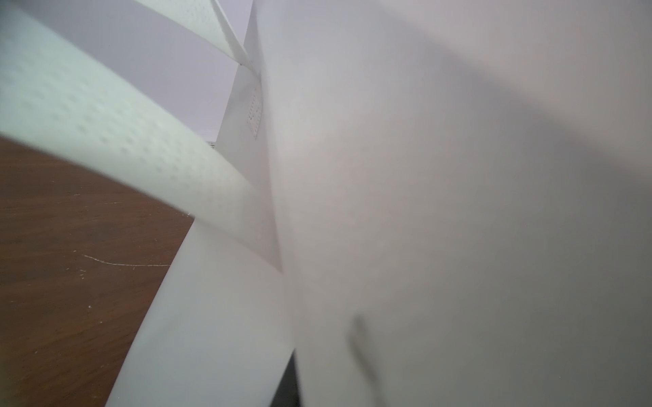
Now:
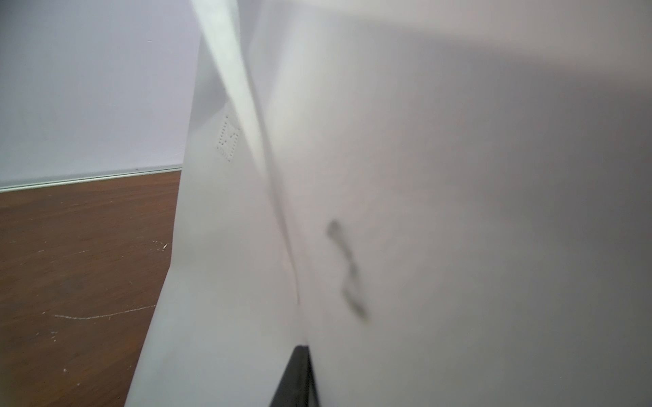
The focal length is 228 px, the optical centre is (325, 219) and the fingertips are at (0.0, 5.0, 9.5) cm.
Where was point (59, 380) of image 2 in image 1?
[83, 314]
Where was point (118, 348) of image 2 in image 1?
[139, 297]
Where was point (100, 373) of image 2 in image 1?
[121, 316]
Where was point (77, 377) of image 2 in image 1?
[100, 315]
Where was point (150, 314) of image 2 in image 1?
[162, 279]
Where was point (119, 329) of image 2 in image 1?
[141, 280]
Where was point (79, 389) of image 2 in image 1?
[101, 327]
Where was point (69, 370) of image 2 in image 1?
[93, 308]
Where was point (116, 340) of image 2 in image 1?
[138, 289]
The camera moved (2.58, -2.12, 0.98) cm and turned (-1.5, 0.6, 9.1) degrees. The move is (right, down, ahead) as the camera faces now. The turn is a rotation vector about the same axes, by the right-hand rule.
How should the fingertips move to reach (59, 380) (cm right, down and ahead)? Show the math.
Same point in image 1: (83, 314)
Lens distortion: small
Without the rotation = (83, 314) rotated by (1.5, -0.6, -9.1) degrees = (99, 345)
Parallax in x = 99 − 59 = 40 px
Pixels from centre = 99 − 325 = -226 px
Depth = (focal length × move right − pixels from centre × move ahead) ÷ parallax = (228 × 2.58 − (-226) × 0.98) ÷ 40 = (588.24 − (-221.48)) ÷ 40 = 809.72 ÷ 40 = 20.2 cm
Right of the camera ≈ -23.9 cm
Down from the camera ≈ 13.3 cm
From the fingertips = (right, down, depth) − fingertips = (-23.9, 13.3, 20.2) − (0.0, 5.0, 9.5) = (-23.9, 8.3, 10.7) cm
Is that point where the fingertips would close? no
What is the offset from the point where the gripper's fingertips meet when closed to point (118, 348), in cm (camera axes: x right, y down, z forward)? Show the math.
Same point in image 1: (139, 297)
Lens distortion: small
Without the rotation = (139, 297) rotated by (1.5, -0.6, -9.1) degrees = (151, 319)
Parallax in x = 151 − 118 = 33 px
Pixels from centre = 151 − 325 = -174 px
Depth = (focal length × move right − pixels from centre × move ahead) ÷ parallax = (228 × 2.58 − (-174) × 0.98) ÷ 33 = (588.24 − (-170.52)) ÷ 33 = 758.76 ÷ 33 = 23.0 cm
Right of the camera ≈ -21.0 cm
Down from the camera ≈ 12.2 cm
From the fingertips = (right, down, depth) − fingertips = (-21.0, 12.2, 23.0) − (0.0, 5.0, 9.5) = (-21.0, 7.2, 13.5) cm
Is that point where the fingertips would close? no
